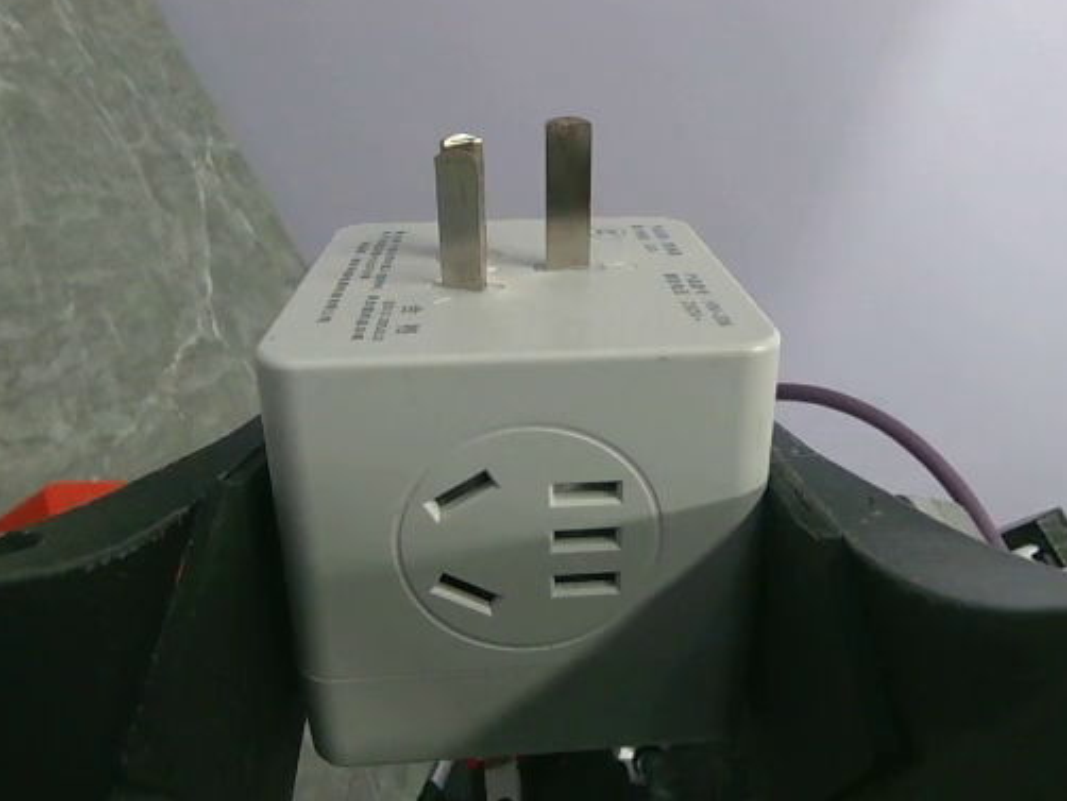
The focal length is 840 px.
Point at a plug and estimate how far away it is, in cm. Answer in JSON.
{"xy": [519, 408], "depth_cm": 8.9}
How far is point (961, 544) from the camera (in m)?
0.078
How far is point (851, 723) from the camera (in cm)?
7.1
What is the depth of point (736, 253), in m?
0.727
